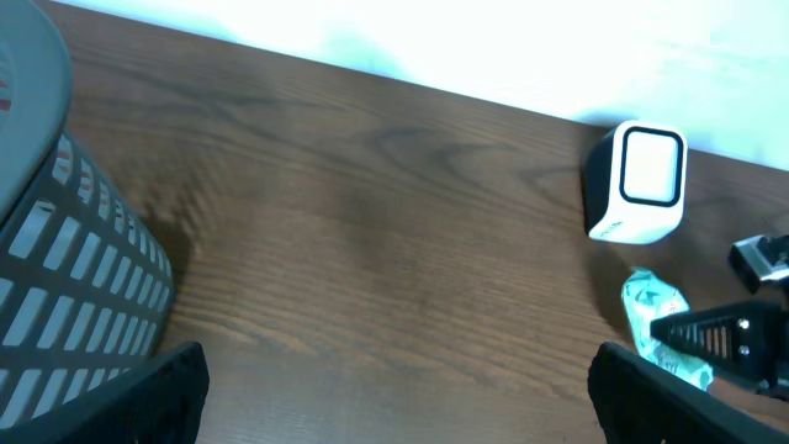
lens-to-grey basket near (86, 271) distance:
226 mm
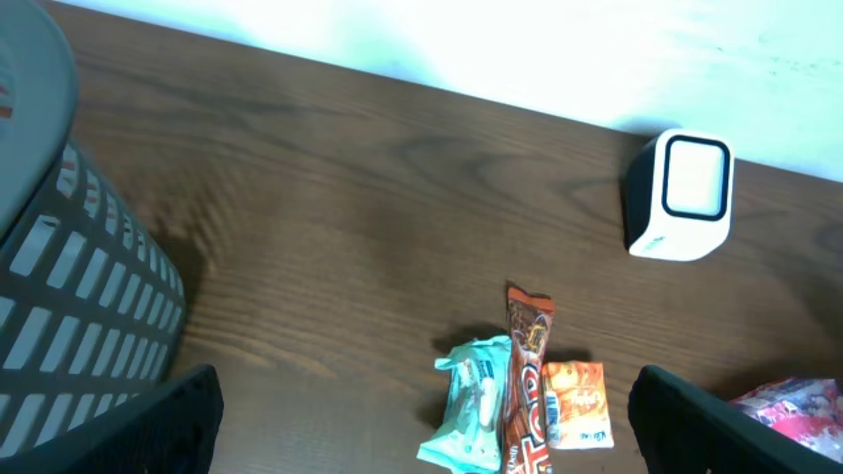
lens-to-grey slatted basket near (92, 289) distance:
227 mm
